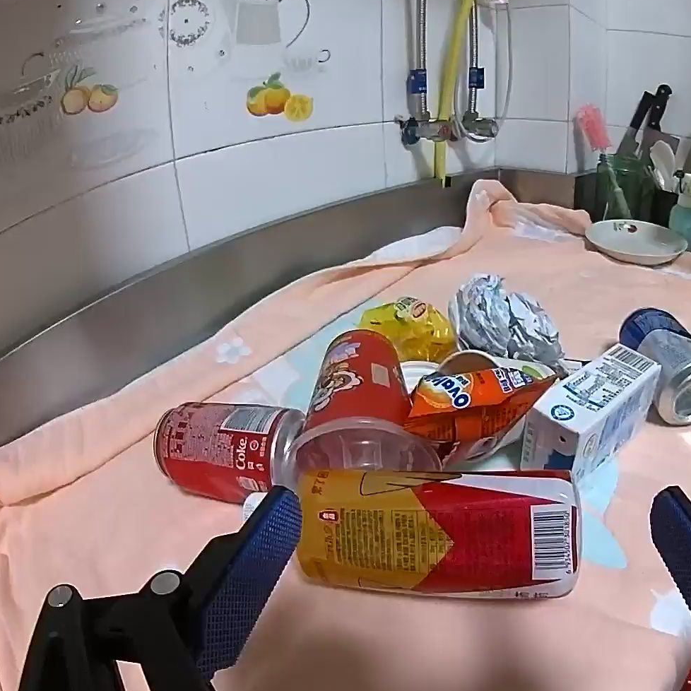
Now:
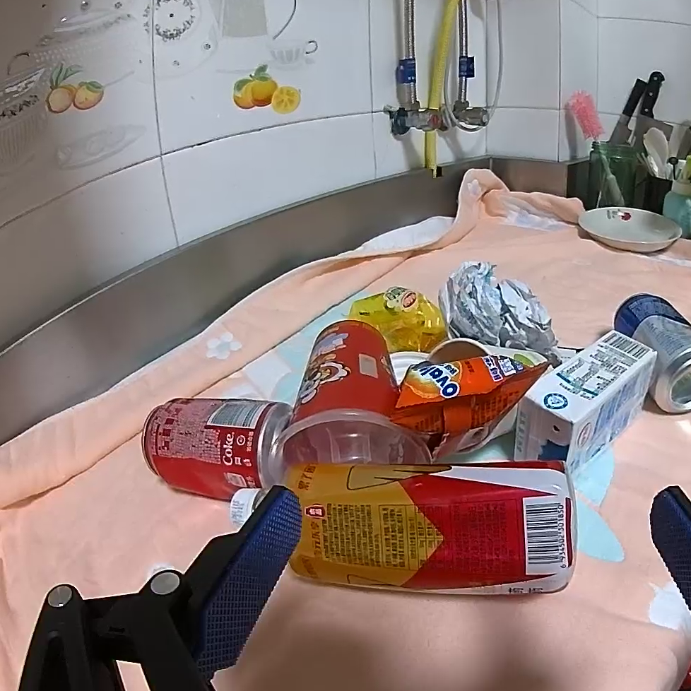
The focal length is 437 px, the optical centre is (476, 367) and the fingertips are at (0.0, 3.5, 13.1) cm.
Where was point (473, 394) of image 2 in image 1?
[483, 404]
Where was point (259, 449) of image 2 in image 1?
[272, 454]
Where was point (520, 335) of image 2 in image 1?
[528, 348]
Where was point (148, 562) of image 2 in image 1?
[156, 562]
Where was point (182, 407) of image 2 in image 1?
[195, 411]
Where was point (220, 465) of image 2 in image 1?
[233, 469]
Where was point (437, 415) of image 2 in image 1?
[449, 425]
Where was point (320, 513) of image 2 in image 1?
[333, 517]
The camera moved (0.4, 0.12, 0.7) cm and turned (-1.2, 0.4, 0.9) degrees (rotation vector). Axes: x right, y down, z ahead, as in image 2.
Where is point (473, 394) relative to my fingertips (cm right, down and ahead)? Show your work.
Match in image 1: (483, 404)
Lens distortion: small
Corrected for the turn = (483, 404) rotated by (1.2, -0.4, -0.9) degrees = (480, 395)
Parallax in x = 480 - 473 = 7 px, too small to triangulate
Estimated depth ≈ 21.0 cm
Right of the camera = (x - centre x) × depth / focal length = (473 - 476) × 21.0 / 437 = -0.1 cm
Down from the camera = (y - centre y) × depth / focal length = (394 - 367) × 21.0 / 437 = 1.3 cm
Offset = (right, down, depth) - fingertips = (-0.1, 1.3, 21.0) - (0.0, 3.5, 13.1) = (-0.1, -2.2, 7.9) cm
Between the fingers? no
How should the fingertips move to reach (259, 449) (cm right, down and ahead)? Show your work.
Match in image 1: (272, 454)
Lens distortion: too large to triangulate
Estimated depth ≈ 22.7 cm
Right of the camera ≈ -12.5 cm
Down from the camera ≈ 4.7 cm
Offset = (right, down, depth) - fingertips = (-12.5, 4.7, 22.7) - (0.0, 3.5, 13.1) = (-12.5, 1.2, 9.6) cm
Between the fingers? no
